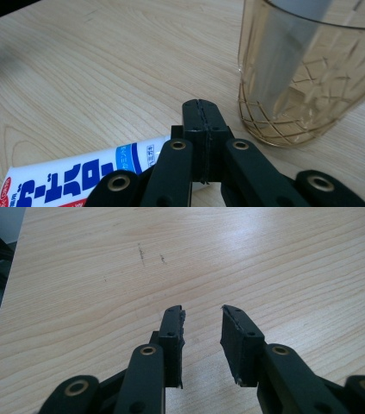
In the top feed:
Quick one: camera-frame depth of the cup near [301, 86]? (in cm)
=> 10.3 centimetres
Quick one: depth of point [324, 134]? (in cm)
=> 14.0 centimetres
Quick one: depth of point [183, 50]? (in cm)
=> 23.2 centimetres
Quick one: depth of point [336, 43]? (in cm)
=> 7.8 centimetres
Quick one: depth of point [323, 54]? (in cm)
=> 8.4 centimetres
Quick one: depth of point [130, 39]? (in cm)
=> 25.8 centimetres
